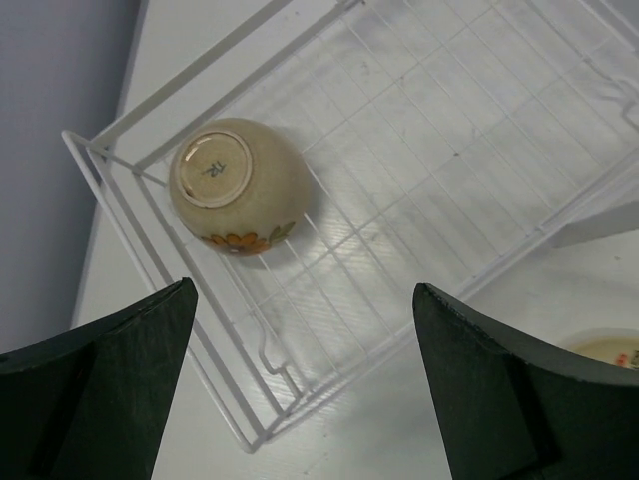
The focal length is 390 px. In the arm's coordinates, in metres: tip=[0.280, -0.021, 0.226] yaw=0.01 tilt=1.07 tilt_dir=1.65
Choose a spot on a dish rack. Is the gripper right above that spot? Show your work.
Dish rack: at (464, 130)
Where the gripper would land: (343, 303)
Offset right in the picture: about 0.117 m
Offset up in the picture: about 0.163 m
Picture right, in the arm's axes = (cos(yaw), sin(yaw)) = (cos(0.01), sin(0.01)) = (1.000, 0.010)
Picture up, in the arm's axes = (-sin(yaw), cos(yaw)) = (-0.010, 1.000)
Move = offset right * picture right + offset up * picture up = 0.117 * (1.000, 0.010) + 0.163 * (-0.010, 1.000) = (0.115, 0.164) m
Target = tip + move = (0.280, -0.021) + (0.115, 0.164) = (0.395, 0.143) m
Distance to move = sqrt(0.115^2 + 0.164^2) = 0.200 m
Lined up (within 0.02 m)? 0.200 >= 0.02, so no
